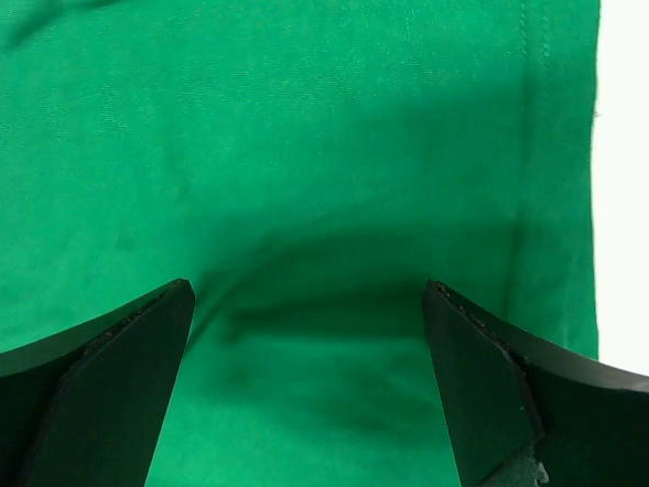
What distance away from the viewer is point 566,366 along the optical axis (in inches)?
3.05

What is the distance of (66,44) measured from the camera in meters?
0.143

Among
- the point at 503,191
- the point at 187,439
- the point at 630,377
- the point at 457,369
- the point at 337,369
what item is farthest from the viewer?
the point at 187,439

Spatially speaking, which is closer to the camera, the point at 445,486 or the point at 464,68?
the point at 464,68

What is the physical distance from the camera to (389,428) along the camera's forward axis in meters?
0.171

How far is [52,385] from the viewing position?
7.4 centimetres

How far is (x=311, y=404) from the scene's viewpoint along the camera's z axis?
0.568 ft

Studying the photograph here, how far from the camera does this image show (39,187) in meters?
0.161

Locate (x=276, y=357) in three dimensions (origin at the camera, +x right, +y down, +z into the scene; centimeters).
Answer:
(-1.9, 4.5, 16.9)

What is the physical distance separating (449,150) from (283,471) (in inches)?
5.85

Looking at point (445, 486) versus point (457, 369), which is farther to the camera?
point (445, 486)

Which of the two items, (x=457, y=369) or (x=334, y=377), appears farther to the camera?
(x=334, y=377)

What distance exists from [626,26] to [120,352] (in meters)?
0.158

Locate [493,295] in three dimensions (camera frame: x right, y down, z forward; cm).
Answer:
(5.8, 1.8, 14.8)

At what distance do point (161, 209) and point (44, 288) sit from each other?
0.214 ft

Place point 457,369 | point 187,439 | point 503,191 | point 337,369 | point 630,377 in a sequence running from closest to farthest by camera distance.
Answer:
point 630,377, point 457,369, point 503,191, point 337,369, point 187,439

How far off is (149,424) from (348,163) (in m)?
0.097

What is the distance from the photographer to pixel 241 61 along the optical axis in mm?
137

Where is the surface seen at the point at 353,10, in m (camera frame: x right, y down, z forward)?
(0.009, -0.070, 0.128)

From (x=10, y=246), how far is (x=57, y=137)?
52mm

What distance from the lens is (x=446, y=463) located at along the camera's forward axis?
0.172 metres

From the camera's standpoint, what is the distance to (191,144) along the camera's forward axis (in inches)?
5.83

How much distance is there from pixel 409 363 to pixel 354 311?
0.029 metres
